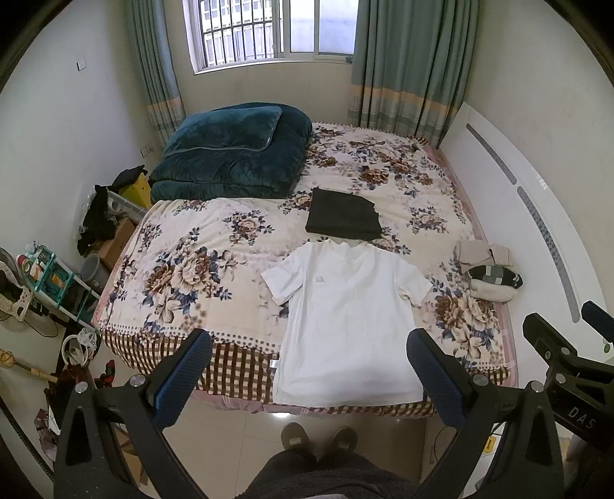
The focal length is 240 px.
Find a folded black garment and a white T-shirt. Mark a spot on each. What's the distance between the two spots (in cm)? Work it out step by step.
Folded black garment: at (344, 217), depth ≈ 95.0 cm
White T-shirt: at (345, 319), depth ≈ 75.6 cm
Difference across the image ≈ 37.1 cm
Depth difference = 95.0 - 75.6 = 19.4 cm
Total distance = √(difference across the image² + depth difference²) = √(37.1² + 19.4²) = 41.9 cm
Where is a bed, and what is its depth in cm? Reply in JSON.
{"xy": [184, 276], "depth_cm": 81.7}
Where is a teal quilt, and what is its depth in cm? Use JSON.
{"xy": [230, 154], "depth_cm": 110.3}
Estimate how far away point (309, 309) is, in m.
0.769
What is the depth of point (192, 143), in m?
1.117
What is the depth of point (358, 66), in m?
1.415
